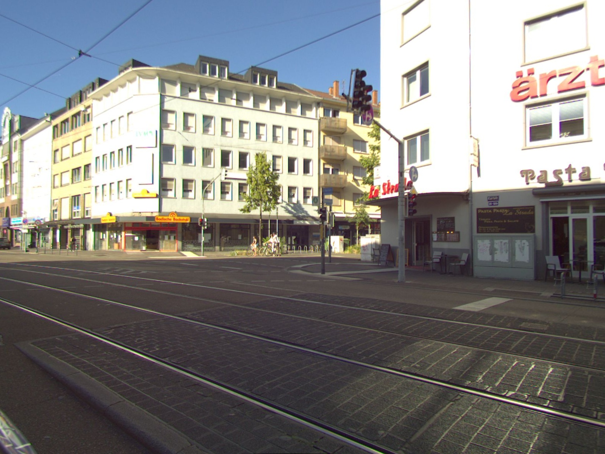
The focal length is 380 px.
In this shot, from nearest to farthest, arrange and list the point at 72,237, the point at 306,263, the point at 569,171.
the point at 569,171
the point at 306,263
the point at 72,237

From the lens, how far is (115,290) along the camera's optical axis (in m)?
9.98

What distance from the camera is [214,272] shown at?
51.3ft

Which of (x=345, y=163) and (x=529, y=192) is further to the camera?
(x=345, y=163)

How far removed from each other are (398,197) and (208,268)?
9331mm

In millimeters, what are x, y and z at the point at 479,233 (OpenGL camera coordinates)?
(6804, -258, -14731)

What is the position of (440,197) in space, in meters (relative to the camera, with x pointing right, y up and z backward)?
(6.01, 1.24, -16.63)

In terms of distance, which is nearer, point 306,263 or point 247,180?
point 306,263

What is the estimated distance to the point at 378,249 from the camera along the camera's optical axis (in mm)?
21083

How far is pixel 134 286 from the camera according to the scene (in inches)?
420

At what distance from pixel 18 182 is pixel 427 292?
6648cm

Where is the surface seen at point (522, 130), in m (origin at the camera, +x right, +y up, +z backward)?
(8.22, 3.52, -14.40)

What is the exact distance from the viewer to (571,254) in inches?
542

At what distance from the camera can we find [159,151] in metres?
33.9

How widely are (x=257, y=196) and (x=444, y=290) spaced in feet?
77.7

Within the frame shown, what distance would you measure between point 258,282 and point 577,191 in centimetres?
1135

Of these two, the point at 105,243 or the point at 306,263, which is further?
the point at 105,243

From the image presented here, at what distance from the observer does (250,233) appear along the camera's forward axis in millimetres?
37639

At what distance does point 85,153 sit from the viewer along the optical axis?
41.9 meters

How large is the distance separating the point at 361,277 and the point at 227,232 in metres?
32.3

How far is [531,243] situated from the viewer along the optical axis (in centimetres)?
1365

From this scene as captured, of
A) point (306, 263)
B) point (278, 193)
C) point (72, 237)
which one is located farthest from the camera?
point (72, 237)

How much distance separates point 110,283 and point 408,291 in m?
9.19
